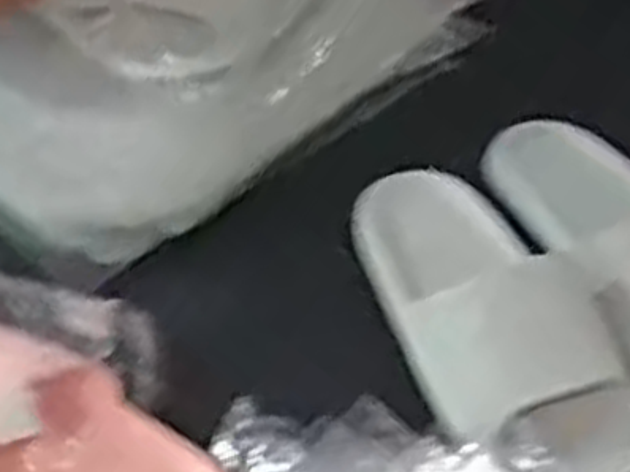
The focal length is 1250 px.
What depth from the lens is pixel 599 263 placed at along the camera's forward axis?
2.621ft

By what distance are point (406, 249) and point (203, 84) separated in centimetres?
21.3

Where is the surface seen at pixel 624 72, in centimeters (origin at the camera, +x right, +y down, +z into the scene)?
(25.8, -13.6, 104.1)

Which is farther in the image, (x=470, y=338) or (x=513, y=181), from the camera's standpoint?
(x=513, y=181)

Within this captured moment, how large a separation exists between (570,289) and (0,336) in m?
0.354

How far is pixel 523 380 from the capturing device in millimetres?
759

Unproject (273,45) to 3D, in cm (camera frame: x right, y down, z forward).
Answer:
(-3.5, -16.2, 106.7)

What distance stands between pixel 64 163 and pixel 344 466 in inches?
15.42

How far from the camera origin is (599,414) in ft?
2.397

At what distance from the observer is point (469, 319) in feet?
2.532

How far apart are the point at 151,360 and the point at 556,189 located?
11.72 inches

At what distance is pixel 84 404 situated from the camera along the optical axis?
2.346 ft

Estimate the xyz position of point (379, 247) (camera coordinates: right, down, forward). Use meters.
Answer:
(0.043, 0.008, 0.844)

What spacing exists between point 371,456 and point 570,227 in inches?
10.63

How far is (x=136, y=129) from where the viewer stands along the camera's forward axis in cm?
88.7

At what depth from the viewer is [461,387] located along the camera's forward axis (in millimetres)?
761

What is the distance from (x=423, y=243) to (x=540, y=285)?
0.294ft

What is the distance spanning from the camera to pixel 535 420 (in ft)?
2.387

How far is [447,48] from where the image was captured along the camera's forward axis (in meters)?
1.033
